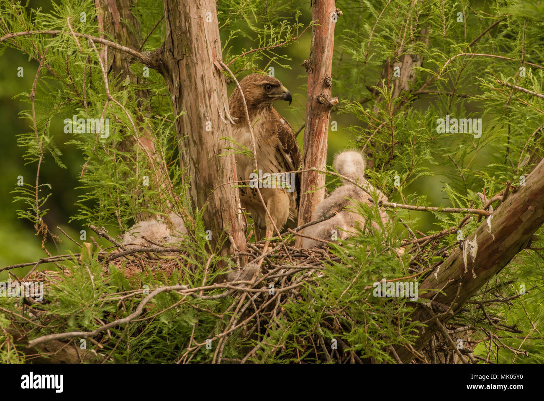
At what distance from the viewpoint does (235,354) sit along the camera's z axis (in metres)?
2.40

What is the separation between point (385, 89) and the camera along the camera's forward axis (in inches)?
123

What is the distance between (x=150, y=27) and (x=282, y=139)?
1400 mm

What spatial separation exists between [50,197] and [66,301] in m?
4.65

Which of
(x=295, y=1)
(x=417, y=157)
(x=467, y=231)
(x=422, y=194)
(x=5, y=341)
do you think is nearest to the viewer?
(x=5, y=341)

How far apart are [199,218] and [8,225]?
3.75 m

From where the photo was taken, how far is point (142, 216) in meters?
3.98

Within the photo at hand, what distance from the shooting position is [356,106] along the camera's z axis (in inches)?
127

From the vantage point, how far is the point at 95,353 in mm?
2346

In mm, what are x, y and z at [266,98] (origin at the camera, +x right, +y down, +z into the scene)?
(-47, -853, 4164)

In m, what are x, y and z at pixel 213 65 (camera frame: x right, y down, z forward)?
(-0.30, -0.69, 2.54)

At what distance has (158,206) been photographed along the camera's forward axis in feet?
7.95

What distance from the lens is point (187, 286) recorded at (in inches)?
80.6

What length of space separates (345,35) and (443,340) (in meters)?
2.75

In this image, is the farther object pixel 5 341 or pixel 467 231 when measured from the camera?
pixel 467 231

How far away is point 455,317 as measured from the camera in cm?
261

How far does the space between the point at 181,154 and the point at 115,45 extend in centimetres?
63

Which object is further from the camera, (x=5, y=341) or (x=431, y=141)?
(x=431, y=141)

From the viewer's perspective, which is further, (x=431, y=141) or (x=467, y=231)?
(x=431, y=141)

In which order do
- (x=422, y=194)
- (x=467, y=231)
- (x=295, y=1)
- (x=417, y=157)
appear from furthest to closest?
(x=422, y=194) → (x=295, y=1) → (x=417, y=157) → (x=467, y=231)

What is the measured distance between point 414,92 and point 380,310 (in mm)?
2309

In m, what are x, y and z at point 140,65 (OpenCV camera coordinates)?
(-0.96, -0.98, 3.63)

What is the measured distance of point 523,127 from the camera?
10.1ft
